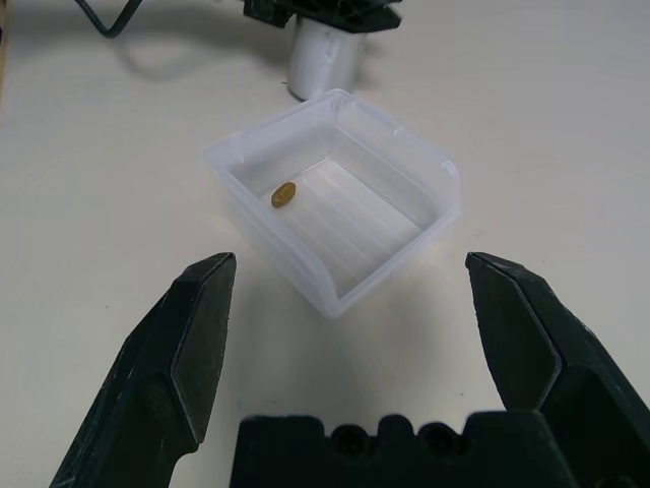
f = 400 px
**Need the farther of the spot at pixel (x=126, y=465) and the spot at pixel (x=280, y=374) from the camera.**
The spot at pixel (x=280, y=374).

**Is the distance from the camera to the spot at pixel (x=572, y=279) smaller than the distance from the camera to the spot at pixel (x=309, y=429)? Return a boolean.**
False

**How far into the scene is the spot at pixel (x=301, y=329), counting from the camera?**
About 20.3 cm.

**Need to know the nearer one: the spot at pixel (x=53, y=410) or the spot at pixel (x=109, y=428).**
The spot at pixel (x=109, y=428).

